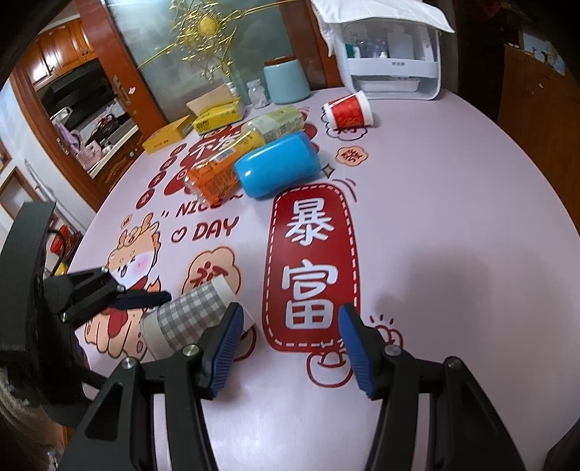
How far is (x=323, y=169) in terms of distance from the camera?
0.303m

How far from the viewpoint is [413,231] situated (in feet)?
0.699

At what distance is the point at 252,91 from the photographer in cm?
50.4

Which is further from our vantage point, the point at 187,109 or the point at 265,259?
the point at 187,109

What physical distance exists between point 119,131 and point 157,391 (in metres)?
1.974

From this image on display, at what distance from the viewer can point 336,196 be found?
266 mm

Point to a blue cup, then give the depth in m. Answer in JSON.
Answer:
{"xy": [277, 169], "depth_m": 0.259}

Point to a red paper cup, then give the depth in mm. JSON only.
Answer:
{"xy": [348, 111], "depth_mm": 316}

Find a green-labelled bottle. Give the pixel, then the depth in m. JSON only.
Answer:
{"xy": [276, 123], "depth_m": 0.328}

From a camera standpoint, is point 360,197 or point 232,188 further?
point 232,188

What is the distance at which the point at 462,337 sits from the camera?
14.2 centimetres

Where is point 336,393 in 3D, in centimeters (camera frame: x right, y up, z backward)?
(3.7, -11.6, -14.9)

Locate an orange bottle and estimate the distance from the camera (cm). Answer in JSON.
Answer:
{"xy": [218, 167], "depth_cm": 28.1}

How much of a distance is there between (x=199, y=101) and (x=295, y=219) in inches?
19.12

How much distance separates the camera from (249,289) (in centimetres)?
22.3

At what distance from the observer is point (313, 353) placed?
0.173 metres

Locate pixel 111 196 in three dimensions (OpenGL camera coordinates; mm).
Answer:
(-579, 170, -526)

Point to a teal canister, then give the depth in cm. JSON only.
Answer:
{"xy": [286, 82], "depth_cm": 45.2}

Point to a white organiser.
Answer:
(392, 65)

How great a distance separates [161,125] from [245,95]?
1.167ft

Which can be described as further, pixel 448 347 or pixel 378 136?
pixel 378 136

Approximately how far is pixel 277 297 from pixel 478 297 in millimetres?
202

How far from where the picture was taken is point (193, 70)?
51.1 cm
